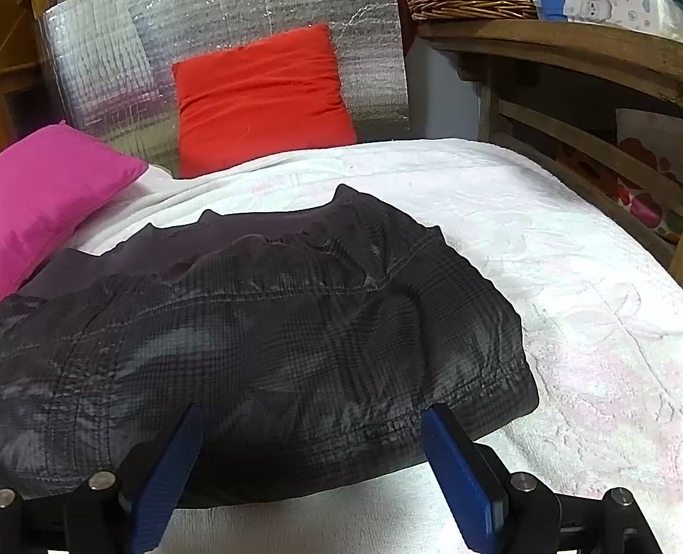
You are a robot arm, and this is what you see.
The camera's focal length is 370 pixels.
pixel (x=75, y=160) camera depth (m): 0.460
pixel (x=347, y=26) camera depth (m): 0.805
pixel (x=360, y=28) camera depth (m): 0.808
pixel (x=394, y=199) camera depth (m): 0.465
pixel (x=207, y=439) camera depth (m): 0.149
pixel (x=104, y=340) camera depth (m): 0.193
